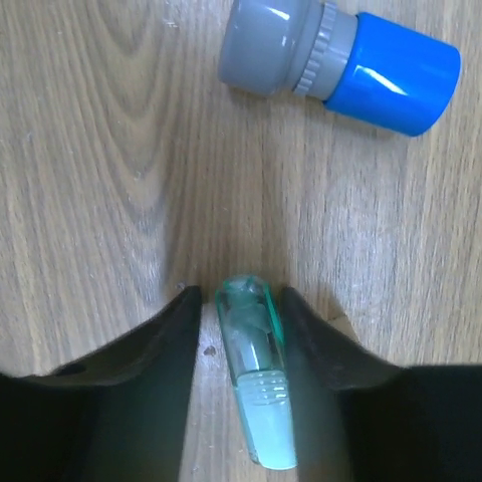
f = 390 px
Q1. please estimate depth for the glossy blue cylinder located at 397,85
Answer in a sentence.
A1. The camera sees the glossy blue cylinder located at 397,85 at a depth of 10.7 centimetres.

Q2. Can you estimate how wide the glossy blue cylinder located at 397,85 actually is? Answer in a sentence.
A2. A gripper closing on the glossy blue cylinder located at 397,85 needs an opening of about 3.0 centimetres.

